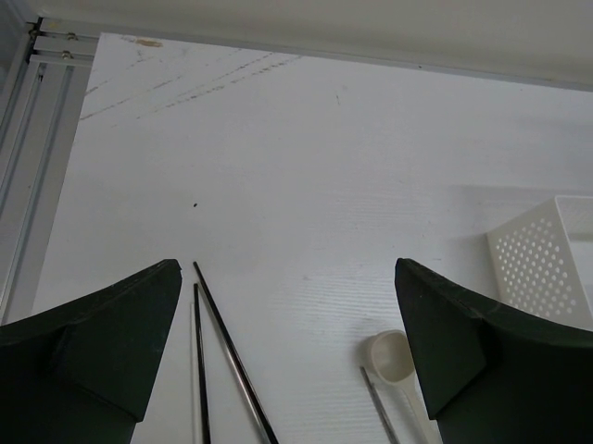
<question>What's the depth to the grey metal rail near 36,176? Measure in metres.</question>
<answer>0.376m</answer>
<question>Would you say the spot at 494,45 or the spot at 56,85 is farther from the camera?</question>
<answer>the spot at 494,45</answer>
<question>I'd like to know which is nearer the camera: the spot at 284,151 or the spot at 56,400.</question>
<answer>the spot at 56,400</answer>
